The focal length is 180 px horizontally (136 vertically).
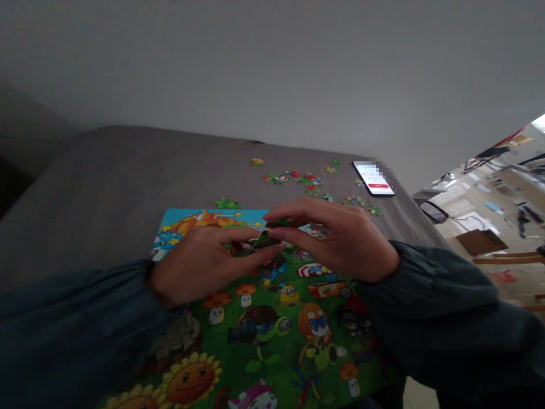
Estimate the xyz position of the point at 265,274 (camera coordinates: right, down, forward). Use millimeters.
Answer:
(-8, 125, 248)

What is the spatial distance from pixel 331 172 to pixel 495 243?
187.3 centimetres

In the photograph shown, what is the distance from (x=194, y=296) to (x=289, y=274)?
0.426 ft

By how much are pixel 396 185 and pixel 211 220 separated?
1.599ft

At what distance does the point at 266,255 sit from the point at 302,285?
106 millimetres

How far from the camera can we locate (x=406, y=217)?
39.2 centimetres

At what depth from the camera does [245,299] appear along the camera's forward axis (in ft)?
0.732

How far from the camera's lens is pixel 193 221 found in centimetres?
28.7

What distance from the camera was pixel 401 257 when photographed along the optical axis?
14.0 cm

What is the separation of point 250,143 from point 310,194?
0.760ft

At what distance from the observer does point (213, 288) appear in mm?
167

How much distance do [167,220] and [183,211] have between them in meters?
0.025

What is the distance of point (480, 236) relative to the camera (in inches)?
50.64

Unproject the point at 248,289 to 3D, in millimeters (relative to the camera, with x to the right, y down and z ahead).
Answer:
(-28, 139, 232)

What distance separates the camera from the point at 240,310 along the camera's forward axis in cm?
21.5

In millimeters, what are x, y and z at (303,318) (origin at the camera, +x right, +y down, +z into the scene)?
(39, 185, 217)

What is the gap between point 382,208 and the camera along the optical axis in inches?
15.55

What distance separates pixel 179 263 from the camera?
0.538 ft
